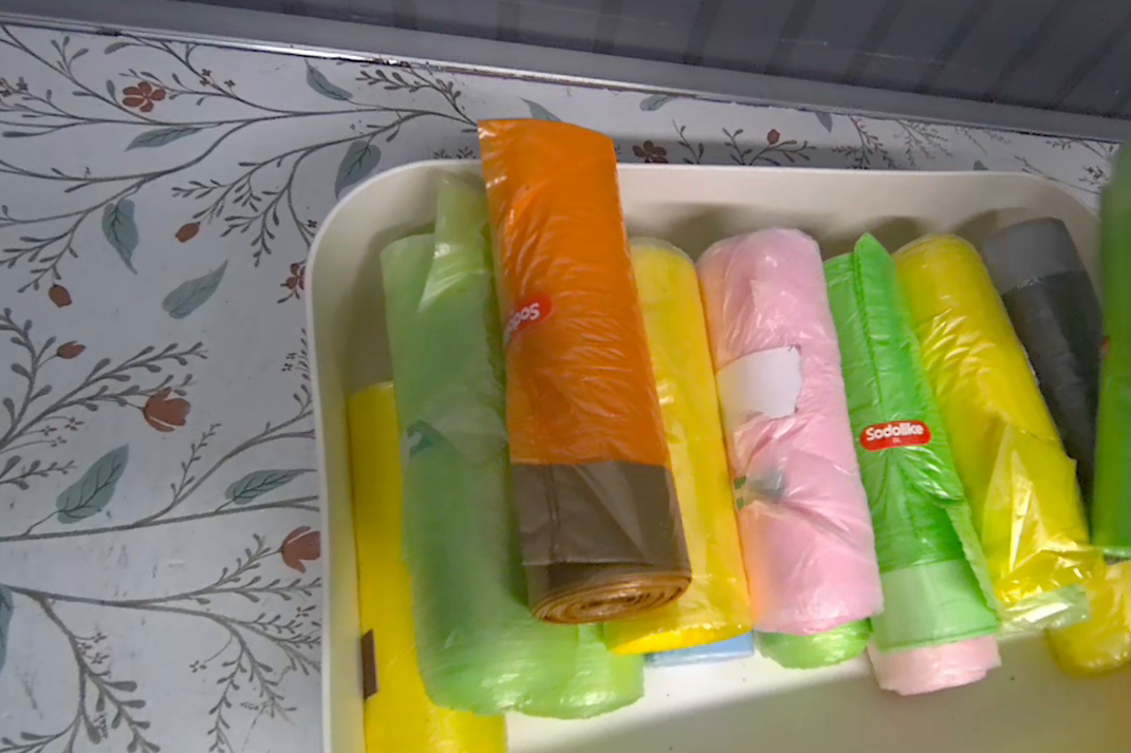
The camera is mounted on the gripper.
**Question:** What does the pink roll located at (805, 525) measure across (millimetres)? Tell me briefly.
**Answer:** I'd estimate 42 millimetres.

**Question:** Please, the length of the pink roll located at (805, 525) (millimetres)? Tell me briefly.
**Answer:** Somewhere around 132 millimetres.

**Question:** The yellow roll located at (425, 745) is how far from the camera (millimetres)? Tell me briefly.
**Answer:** 221 millimetres.

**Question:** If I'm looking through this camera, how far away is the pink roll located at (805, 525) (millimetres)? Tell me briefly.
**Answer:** That's 228 millimetres.

